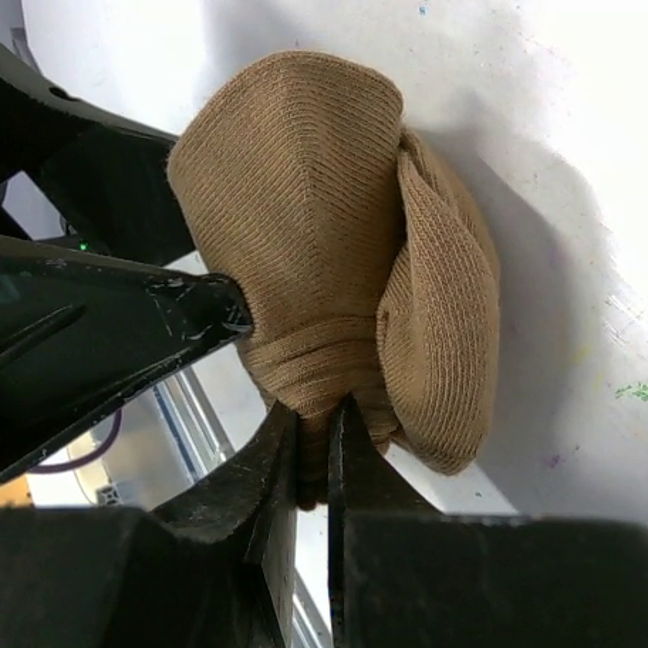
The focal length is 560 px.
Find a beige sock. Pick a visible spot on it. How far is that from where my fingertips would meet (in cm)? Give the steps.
Where the fingertips would meet: pixel (319, 407), depth ≈ 14.9 cm
Beige sock: pixel (351, 238), depth ≈ 11.3 cm
Ahead = object depth − fingertip depth = 11.3 − 14.9 = -3.6 cm
Right of the fingertips ≈ 0.8 cm
Down from the fingertips ≈ -3.9 cm
Total distance = √(ahead² + right² + down²) = √((-3.6)² + 0.8² + (-3.9)²) = 5.4 cm
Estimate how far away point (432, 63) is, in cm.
12.2
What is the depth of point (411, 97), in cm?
13.0
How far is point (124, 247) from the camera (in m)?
0.196
